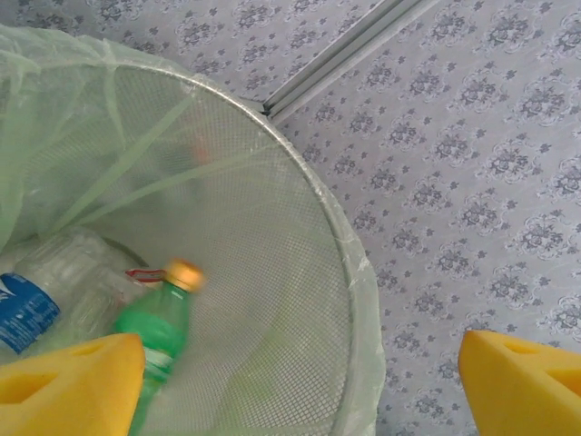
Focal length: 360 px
Operator: If a wiper moved rightward across the whole photo, which would it pass later, the blue label seen at (23, 313) or the orange cap seen at (184, 274)?
Robot: the orange cap
Operator: In the camera's image, would moving the blue label seen at (23, 313) straight to the right head it toward the orange cap seen at (184, 274)?
Robot: yes
